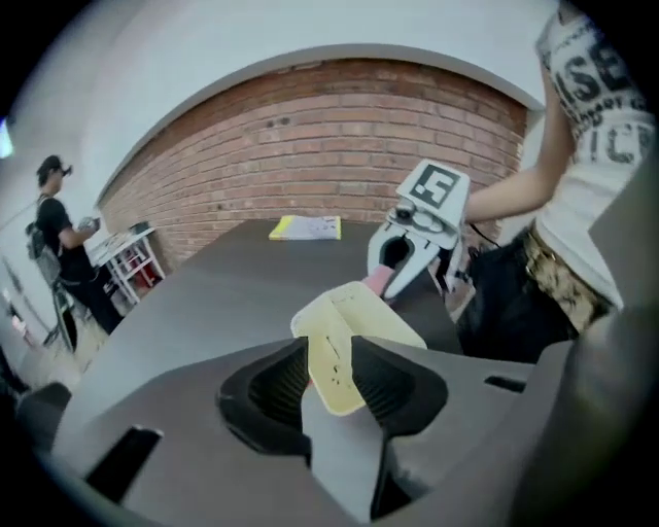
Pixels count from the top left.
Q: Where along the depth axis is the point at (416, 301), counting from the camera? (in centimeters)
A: 30.2 cm
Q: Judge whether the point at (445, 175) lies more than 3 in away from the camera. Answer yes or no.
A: Yes
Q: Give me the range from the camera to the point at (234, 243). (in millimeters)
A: 553 mm
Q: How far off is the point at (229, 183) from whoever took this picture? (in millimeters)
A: 685 mm
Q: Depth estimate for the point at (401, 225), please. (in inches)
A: 8.2 in
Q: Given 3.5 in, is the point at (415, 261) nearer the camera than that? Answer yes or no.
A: No
